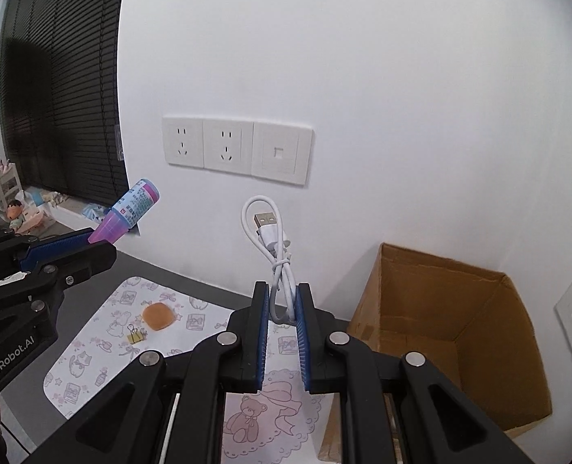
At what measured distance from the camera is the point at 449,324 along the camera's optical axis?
0.409 metres

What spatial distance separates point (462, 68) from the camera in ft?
0.705

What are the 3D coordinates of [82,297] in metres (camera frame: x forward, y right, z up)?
(0.447, -0.488, -0.160)

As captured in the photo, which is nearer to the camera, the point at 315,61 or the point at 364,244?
the point at 315,61

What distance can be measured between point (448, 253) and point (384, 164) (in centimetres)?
19.4

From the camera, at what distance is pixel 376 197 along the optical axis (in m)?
0.350

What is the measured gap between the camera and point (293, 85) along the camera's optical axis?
0.293m

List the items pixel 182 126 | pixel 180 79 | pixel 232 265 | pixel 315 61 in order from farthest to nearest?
pixel 232 265 > pixel 182 126 > pixel 180 79 > pixel 315 61

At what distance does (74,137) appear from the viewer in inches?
19.24

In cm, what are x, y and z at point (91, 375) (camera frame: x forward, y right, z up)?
(30.6, -35.7, -26.9)

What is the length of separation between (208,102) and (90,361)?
0.516 metres

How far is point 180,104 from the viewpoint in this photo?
33.9 centimetres

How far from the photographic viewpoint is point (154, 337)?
41.1 centimetres

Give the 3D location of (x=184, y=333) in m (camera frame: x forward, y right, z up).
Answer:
(0.435, -0.196, -0.198)

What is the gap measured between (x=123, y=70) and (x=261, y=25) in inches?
10.64

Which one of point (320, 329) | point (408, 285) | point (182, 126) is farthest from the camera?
point (408, 285)

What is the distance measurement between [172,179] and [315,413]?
1.560 feet

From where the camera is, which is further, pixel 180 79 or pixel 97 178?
pixel 97 178

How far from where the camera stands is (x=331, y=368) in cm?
6.8

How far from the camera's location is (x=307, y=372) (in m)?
0.067

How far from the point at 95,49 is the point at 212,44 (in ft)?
1.186

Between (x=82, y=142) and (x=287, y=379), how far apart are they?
0.756 metres

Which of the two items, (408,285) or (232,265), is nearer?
(408,285)
